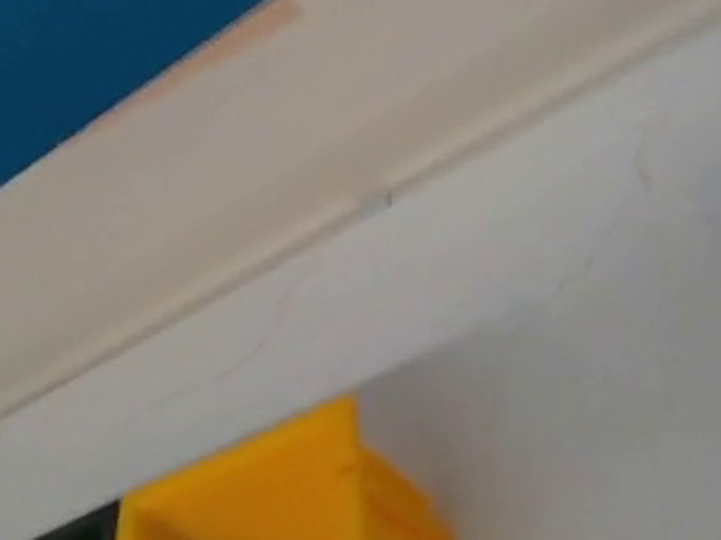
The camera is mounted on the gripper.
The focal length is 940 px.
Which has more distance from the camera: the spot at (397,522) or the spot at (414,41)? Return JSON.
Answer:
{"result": "spot at (414,41)"}
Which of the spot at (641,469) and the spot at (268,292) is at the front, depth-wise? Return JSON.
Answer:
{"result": "spot at (641,469)"}
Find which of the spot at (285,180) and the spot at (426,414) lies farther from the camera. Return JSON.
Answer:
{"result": "spot at (285,180)"}
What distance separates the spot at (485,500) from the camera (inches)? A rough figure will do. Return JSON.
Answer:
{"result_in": 15}
